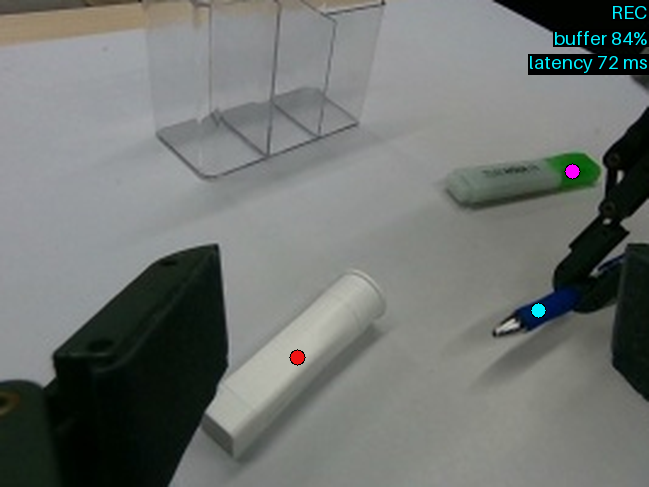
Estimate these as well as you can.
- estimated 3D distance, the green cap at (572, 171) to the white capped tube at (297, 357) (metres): 0.24
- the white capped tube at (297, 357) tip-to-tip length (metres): 0.09
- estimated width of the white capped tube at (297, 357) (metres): 0.02
